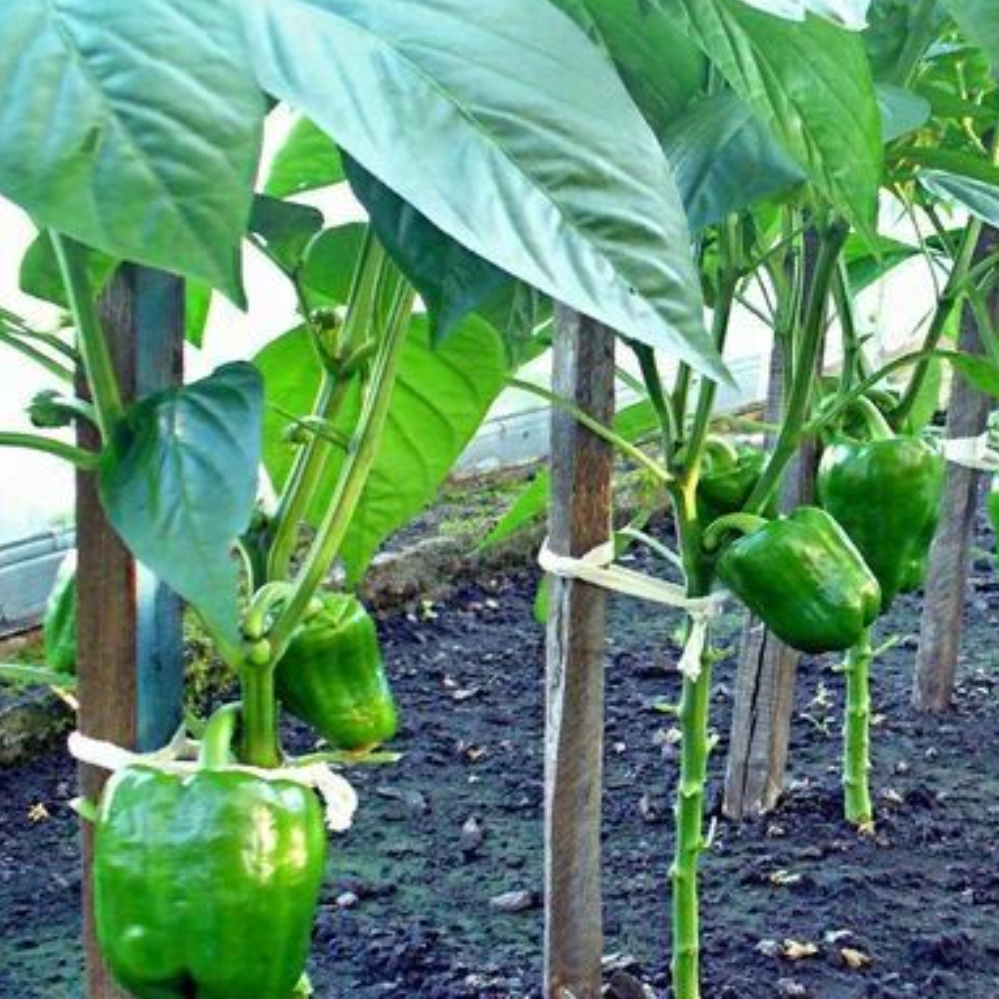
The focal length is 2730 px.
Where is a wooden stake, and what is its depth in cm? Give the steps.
Location: (955, 521)
Edge pixels: (929, 710), (992, 234)
Span in the image = √((992 − 929)² + (710 − 234)²) = 480 px
Actual span ≈ 35.6 cm
Depth = focal length × actual span ÷ span in the image = 2730 × 35.6 ÷ 480 = 202.5 cm
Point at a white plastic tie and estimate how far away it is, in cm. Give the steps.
Location: (189, 767)
Edge pixels: (69, 746), (356, 798)
Span in the image = √((356 − 69)² + (798 − 746)²) = 292 px
Actual span ≈ 11.8 cm
Depth = focal length × actual span ÷ span in the image = 2730 × 11.8 ÷ 292 = 110.3 cm
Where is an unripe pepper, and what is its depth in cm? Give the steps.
Location: (885, 500)
Edge pixels: (866, 411), (906, 589)
Span in the image = √((906 − 866)² + (589 − 411)²) = 182 px
Actual span ≈ 9.8 cm
Depth = focal length × actual span ÷ span in the image = 2730 × 9.8 ÷ 182 = 147.0 cm
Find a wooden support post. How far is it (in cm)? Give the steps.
Location: (764, 660)
Edge pixels: (749, 817), (785, 351)
Span in the image = √((785 − 749)² + (817 − 351)²) = 467 px
Actual span ≈ 30.4 cm
Depth = focal length × actual span ÷ span in the image = 2730 × 30.4 ÷ 467 = 177.7 cm
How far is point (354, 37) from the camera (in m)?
0.923
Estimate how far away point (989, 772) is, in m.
1.915
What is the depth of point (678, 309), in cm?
91.5
